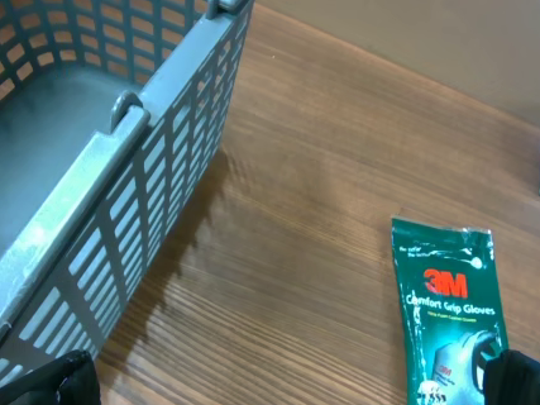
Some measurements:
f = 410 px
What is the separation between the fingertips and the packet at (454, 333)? 41 centimeters away.
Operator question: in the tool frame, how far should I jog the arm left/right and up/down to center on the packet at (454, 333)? The gripper should go 17 centimeters right and 23 centimeters down.
